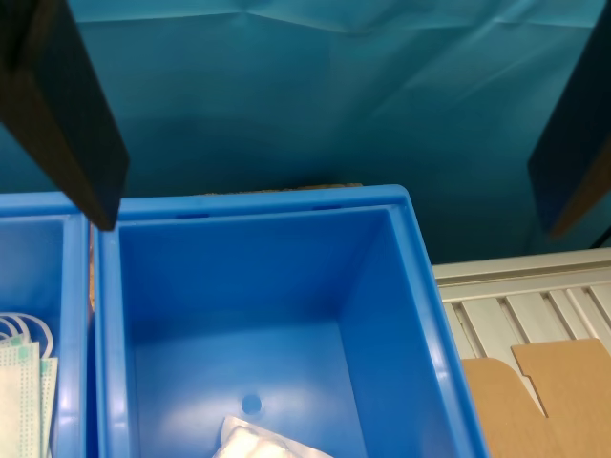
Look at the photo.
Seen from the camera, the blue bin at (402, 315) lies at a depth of 29.0 centimetres.
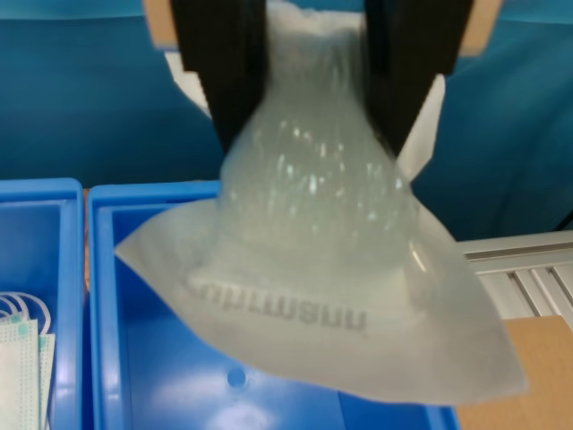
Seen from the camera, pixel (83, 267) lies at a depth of 24.7 centimetres.
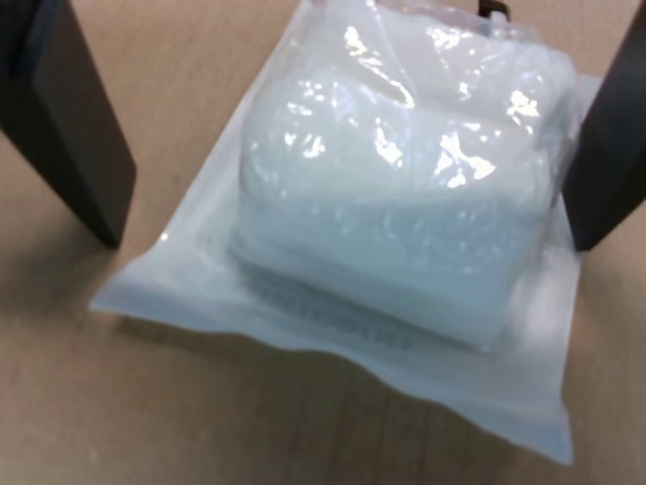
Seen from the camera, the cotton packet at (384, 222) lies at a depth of 9.0 centimetres.
